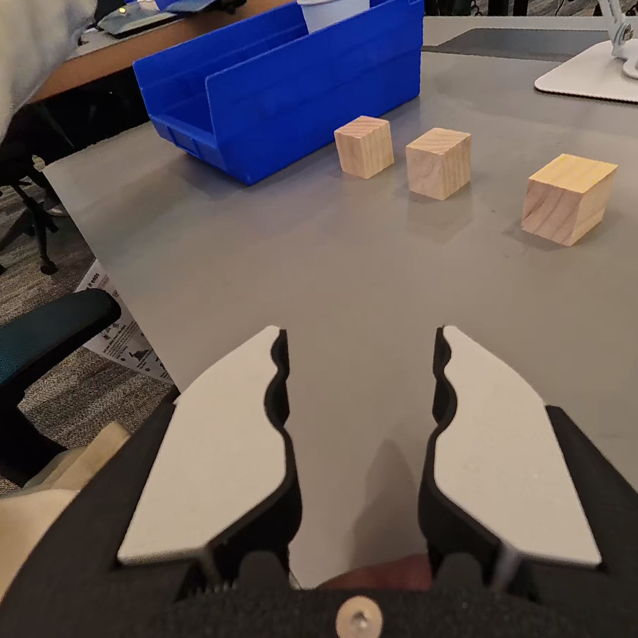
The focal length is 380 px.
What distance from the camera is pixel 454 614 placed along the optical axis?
0.044 m

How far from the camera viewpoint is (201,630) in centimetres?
4.6

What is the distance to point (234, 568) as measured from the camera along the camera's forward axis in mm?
64

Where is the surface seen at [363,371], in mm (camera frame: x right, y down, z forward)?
(28, 33, 221)

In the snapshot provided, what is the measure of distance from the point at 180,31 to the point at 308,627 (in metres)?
0.879

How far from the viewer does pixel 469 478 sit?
67 mm

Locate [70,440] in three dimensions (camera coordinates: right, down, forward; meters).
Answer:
(-0.766, 0.403, 1.280)

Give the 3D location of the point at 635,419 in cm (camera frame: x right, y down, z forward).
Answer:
(14.8, 4.7, 15.6)

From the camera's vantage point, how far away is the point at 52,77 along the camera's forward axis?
677 mm

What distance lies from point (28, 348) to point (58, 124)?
59.4cm

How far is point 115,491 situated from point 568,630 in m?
0.076

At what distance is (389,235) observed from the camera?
31.3 centimetres

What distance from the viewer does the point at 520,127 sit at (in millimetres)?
387

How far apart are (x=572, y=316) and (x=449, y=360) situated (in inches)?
5.97

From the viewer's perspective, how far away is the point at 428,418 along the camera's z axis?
18.7 cm

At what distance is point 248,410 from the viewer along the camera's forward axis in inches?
3.55
